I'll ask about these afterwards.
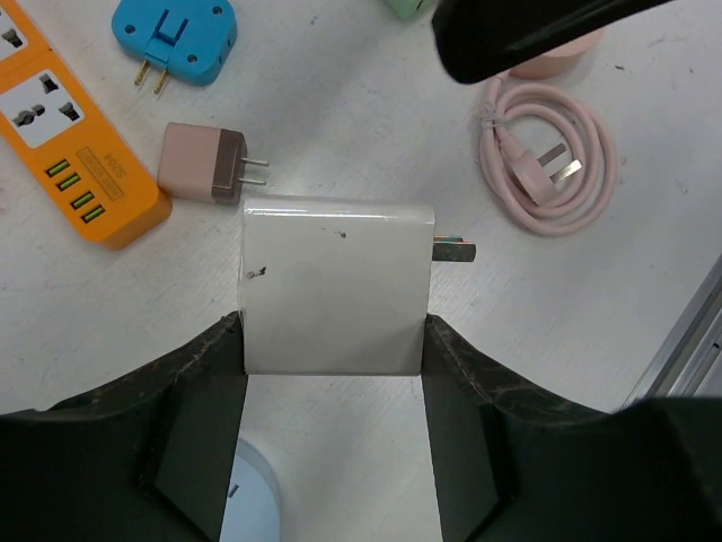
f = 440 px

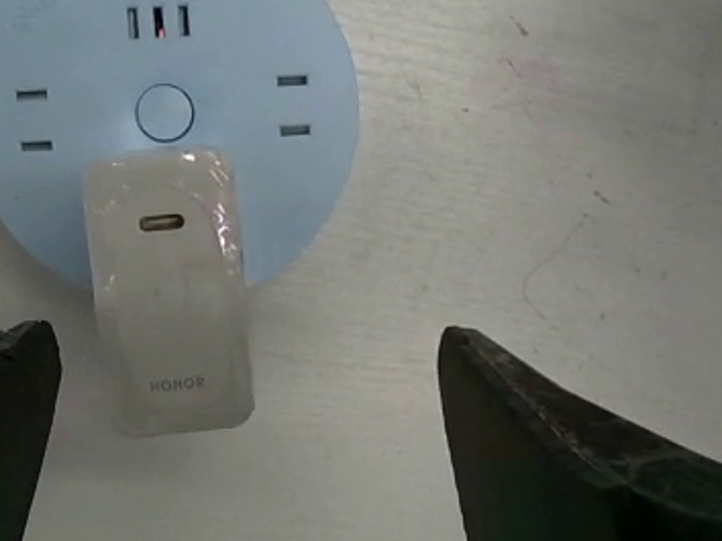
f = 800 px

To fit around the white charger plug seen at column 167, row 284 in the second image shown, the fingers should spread 2.8 cm.
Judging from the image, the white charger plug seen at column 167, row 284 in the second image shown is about 5.5 cm long.
